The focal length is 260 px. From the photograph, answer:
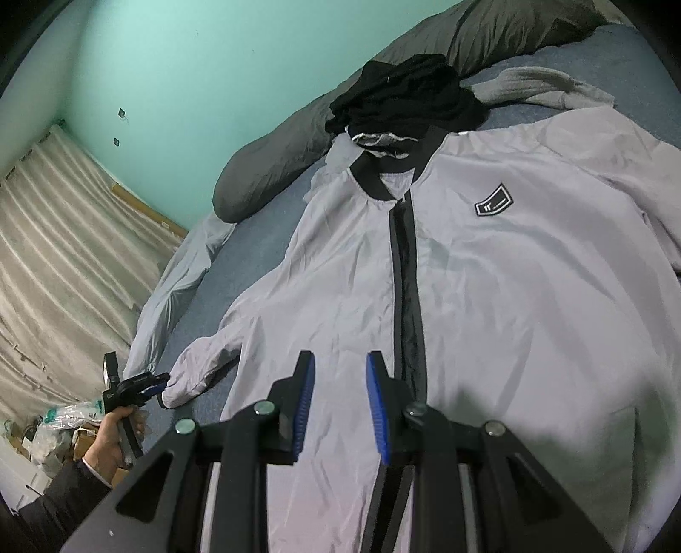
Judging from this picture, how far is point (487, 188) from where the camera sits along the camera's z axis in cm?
20.6

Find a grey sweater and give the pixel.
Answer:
[536,85]

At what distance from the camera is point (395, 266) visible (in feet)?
0.807

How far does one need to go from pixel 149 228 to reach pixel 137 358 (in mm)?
1163

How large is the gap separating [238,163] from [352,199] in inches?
31.15

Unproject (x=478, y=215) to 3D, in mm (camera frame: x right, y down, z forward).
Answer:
(122, -70, 205)

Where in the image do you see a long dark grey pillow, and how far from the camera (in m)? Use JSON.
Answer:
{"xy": [272, 169], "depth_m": 0.812}

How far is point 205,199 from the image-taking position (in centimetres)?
131.9

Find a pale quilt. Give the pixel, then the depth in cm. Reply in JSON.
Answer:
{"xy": [170, 297], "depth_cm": 88.8}

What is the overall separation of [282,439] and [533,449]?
4.92 inches

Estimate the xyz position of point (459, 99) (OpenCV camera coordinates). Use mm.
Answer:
(187, -311, 302)

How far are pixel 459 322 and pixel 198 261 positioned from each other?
3.720ft

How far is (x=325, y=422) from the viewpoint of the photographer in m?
0.207

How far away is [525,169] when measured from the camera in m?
0.167

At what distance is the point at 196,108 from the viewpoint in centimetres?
87.4

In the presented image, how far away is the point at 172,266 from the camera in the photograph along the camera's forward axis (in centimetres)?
123.3

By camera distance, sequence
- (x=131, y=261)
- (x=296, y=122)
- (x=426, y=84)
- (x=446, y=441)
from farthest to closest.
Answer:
(x=131, y=261) > (x=296, y=122) > (x=426, y=84) > (x=446, y=441)

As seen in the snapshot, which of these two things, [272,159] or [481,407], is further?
[272,159]

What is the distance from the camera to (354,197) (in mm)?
354

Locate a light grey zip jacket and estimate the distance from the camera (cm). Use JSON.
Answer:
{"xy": [489, 297], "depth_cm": 16.1}

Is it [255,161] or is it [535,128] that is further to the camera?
[255,161]
